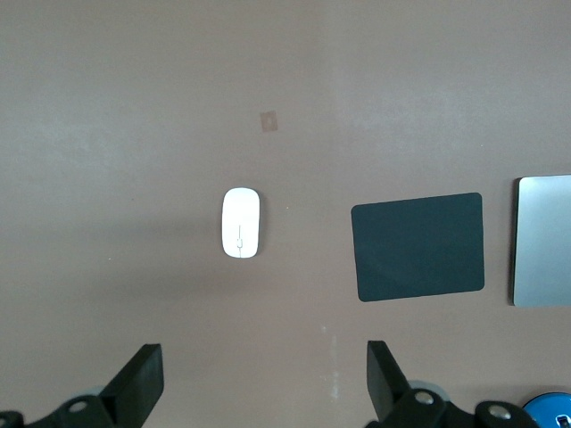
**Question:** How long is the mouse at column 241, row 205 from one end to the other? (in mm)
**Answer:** Around 112 mm long.

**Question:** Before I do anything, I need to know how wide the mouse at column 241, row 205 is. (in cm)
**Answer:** Approximately 5.8 cm.

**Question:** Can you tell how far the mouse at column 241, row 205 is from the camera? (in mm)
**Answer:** Close to 541 mm.

